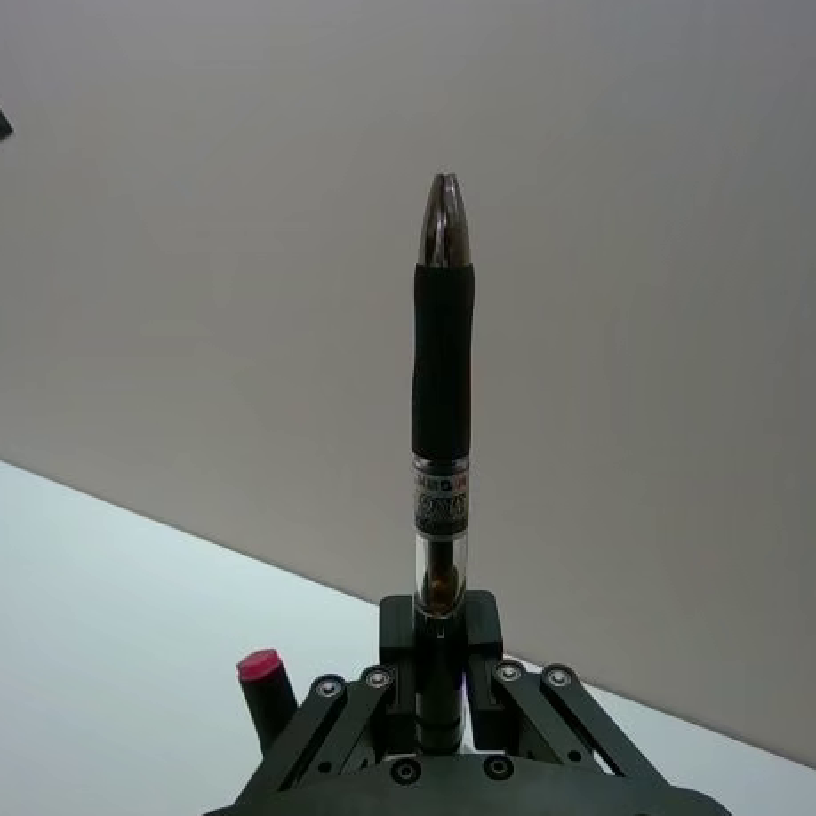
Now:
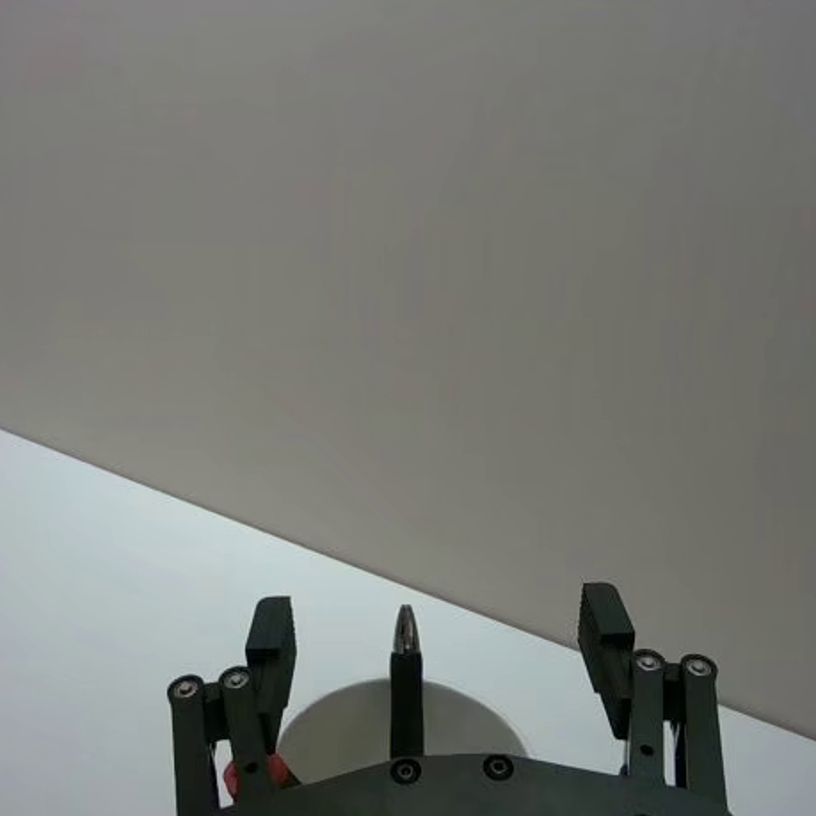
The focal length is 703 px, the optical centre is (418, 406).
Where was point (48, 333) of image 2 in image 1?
[56, 369]
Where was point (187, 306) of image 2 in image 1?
[191, 343]
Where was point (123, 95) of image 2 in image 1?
[131, 144]
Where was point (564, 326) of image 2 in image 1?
[551, 361]
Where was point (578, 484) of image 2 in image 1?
[567, 513]
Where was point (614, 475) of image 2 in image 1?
[601, 504]
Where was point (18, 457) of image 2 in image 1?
[25, 490]
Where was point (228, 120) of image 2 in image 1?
[231, 167]
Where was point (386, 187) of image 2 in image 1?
[381, 230]
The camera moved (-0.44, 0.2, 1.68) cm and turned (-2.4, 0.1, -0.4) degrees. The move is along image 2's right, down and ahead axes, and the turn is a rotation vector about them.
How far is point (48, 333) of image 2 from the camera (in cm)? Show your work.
Match in image 1: (56, 369)
Lens distortion: small
Without the rotation = (56, 369) rotated by (2.4, -0.1, 0.4) degrees = (54, 337)
Parallax in x = 54 - 48 = 6 px, too small to triangulate
Estimated depth ~ 58.0 cm
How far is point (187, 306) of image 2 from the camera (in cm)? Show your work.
Match in image 1: (191, 343)
Lens distortion: small
Without the rotation = (191, 343) rotated by (2.4, -0.1, 0.4) degrees = (189, 312)
Parallax in y = 312 - 306 = 6 px, too small to triangulate
Estimated depth ~ 49.8 cm
